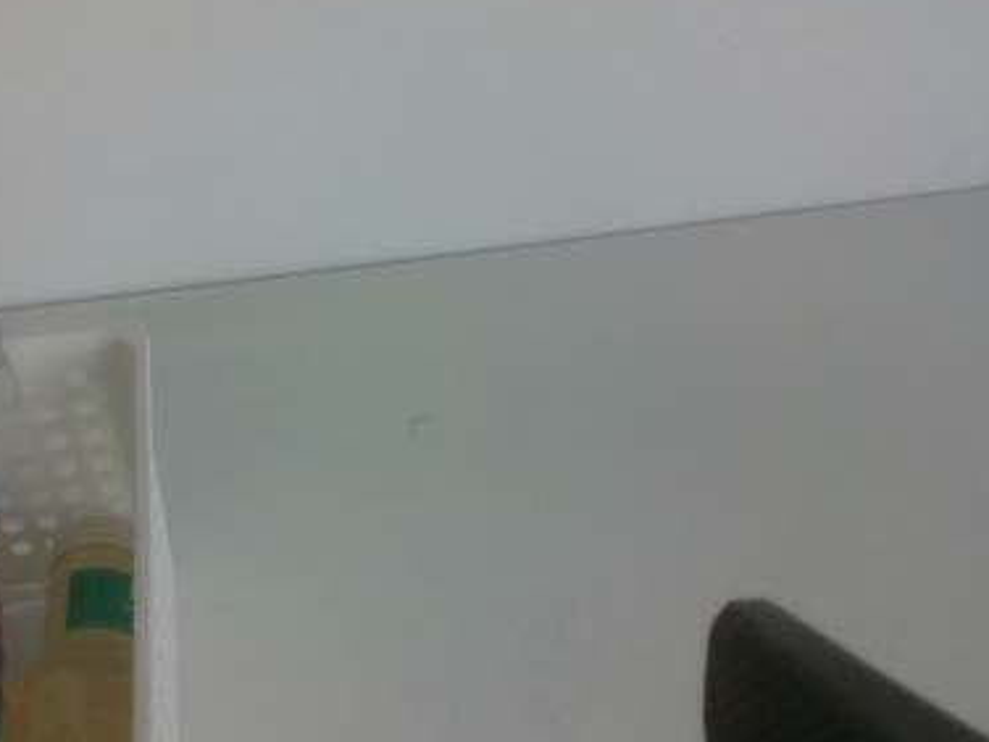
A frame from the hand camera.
Q: Would moving the gripper 10 centimetres in its pointing direction leave it still before the dustbin at (148, 580)? Answer in JSON.
A: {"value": true}
Q: How far must the arm move sideways so the gripper is aligned with the dustbin at (148, 580) in cm? Answer in JSON. Positive means right.
A: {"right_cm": -5.7}
